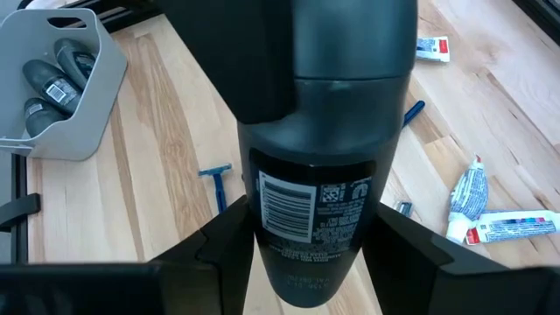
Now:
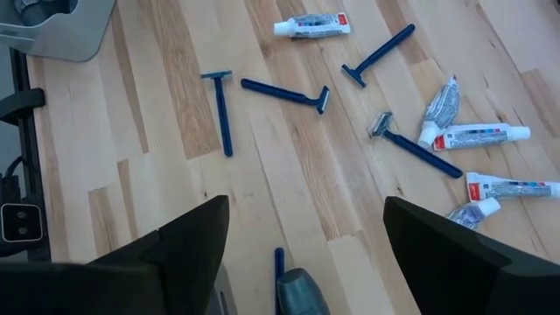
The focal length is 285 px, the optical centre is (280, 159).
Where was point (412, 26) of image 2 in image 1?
[421, 103]
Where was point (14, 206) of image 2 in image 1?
out of view
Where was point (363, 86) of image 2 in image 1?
hidden
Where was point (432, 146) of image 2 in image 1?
[465, 241]
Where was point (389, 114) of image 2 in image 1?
[409, 204]
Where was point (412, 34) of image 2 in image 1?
[422, 111]
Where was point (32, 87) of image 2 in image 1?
[29, 192]
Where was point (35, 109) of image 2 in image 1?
[29, 216]
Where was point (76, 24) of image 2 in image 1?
[75, 129]
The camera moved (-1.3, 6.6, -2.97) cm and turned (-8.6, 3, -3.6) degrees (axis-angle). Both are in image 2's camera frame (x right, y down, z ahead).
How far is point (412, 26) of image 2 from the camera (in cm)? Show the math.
In image 1: (421, 103)
Lens distortion: small
Without the rotation = (421, 103) rotated by (8.6, -3, 3.6) degrees = (413, 68)
Parallax in y = 68 - 26 = 42 px
Pixels from centre = 68 - 159 = -91 px
Depth = (focal length × move down - pixels from centre × move ahead) / parallax = (285 × 6.6 - (-91) × (-2.97)) / 42 = (1881 - 270.27) / 42 = 1610.73 / 42 = 38.4 cm
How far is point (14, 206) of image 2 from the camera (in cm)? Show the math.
In image 1: out of view, so can't triangulate
Depth by eye ≈ 31.4 cm
